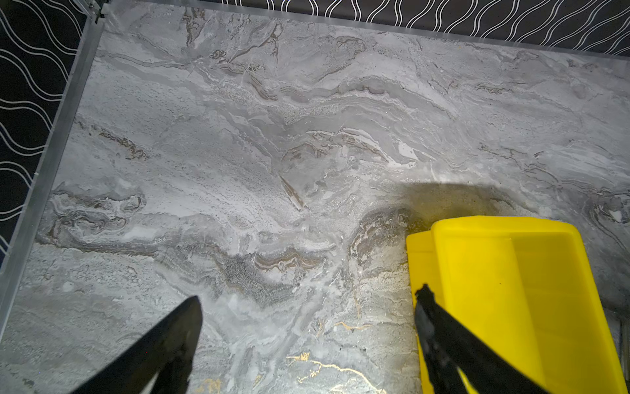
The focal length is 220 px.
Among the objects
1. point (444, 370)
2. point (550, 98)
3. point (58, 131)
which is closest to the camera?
point (444, 370)

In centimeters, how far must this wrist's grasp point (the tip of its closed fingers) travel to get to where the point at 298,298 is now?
19.1

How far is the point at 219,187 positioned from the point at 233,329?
0.163m

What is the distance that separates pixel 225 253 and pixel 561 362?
0.419 meters

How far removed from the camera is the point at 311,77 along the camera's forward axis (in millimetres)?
355

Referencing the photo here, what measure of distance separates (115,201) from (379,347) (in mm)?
371

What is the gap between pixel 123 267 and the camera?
0.863 ft

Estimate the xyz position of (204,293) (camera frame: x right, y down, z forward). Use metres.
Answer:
(-0.128, 0.116, 0.263)

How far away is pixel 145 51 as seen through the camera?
0.339 meters

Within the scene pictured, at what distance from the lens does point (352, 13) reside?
397 mm

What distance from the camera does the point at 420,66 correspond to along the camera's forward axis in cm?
38.5

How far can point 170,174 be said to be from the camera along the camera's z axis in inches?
11.62

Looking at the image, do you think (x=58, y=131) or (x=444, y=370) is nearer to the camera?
(x=444, y=370)

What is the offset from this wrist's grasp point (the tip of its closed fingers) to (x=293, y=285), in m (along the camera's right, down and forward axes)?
(-0.024, 0.061, 0.179)

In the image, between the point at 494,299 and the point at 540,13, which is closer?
the point at 494,299

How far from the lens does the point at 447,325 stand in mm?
77

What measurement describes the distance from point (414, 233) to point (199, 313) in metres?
0.285

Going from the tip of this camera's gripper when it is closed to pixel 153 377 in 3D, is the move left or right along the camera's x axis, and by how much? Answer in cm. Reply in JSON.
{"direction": "left", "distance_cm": 5.1}

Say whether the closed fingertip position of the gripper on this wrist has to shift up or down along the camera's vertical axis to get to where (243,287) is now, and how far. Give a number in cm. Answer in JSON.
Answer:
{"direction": "down", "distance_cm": 6.0}

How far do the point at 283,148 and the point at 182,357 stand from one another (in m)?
0.262

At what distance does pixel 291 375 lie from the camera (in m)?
0.249

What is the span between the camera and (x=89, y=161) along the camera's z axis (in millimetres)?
290

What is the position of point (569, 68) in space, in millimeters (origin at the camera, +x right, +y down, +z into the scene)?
(490, -216, 418)

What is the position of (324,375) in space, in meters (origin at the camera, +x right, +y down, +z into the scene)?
(0.014, 0.198, 0.252)

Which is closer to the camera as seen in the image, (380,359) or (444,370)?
(444,370)

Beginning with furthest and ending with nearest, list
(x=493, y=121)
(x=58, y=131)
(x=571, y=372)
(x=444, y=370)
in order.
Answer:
(x=493, y=121) > (x=58, y=131) > (x=571, y=372) > (x=444, y=370)

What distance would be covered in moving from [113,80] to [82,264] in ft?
0.793
